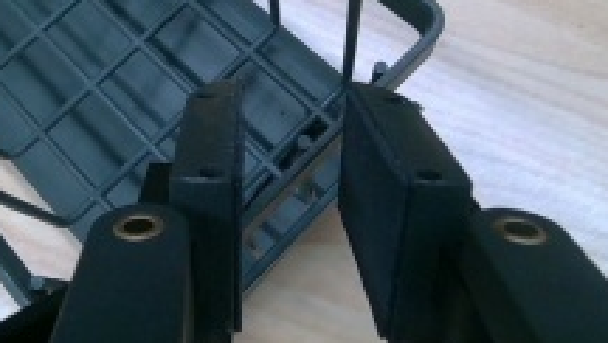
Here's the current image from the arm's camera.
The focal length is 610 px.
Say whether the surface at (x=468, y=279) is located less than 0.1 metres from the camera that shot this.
Yes

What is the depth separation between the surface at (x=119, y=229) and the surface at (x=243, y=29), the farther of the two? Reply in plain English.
Roughly 0.154 metres.

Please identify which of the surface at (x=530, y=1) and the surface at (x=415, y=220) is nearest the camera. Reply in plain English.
It looks like the surface at (x=415, y=220) is nearer.

